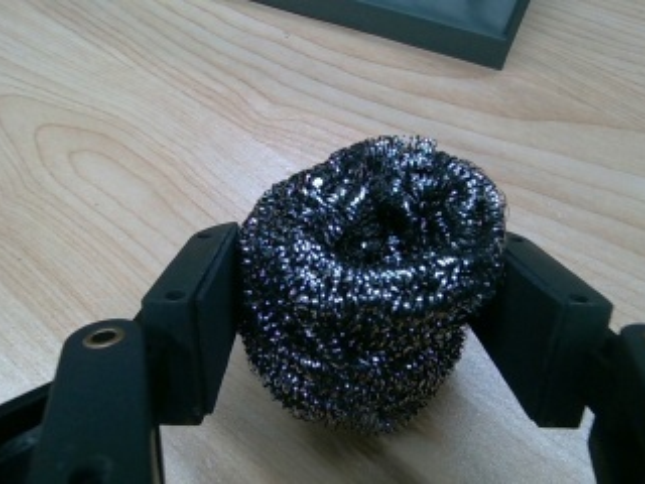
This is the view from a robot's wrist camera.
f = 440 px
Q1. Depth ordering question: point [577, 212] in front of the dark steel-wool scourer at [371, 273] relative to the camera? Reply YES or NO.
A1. NO

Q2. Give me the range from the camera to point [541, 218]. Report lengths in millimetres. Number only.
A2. 141

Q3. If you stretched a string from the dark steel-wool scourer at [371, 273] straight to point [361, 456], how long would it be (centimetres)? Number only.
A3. 5.9

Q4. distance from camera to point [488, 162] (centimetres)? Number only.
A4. 15.3

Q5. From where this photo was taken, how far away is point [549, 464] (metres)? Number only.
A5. 0.106

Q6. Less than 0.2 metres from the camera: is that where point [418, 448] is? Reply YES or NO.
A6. YES

